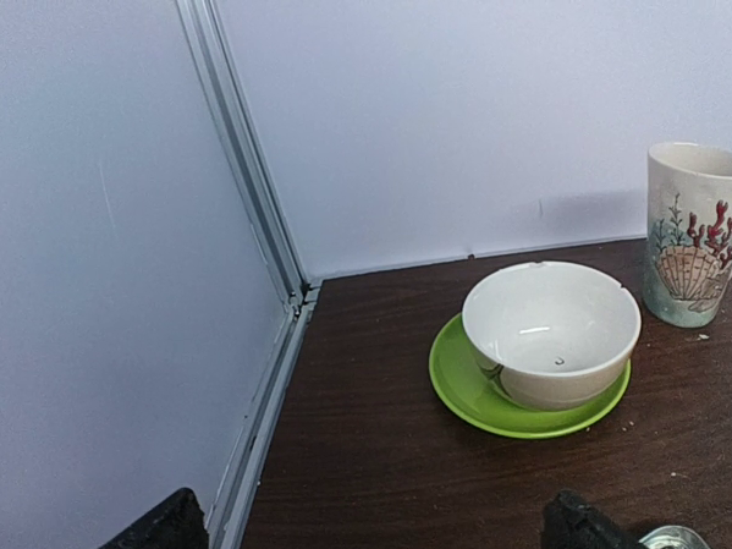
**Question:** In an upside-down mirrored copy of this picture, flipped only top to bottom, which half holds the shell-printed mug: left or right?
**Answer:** right

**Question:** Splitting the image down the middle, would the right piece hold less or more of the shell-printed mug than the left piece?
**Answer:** more

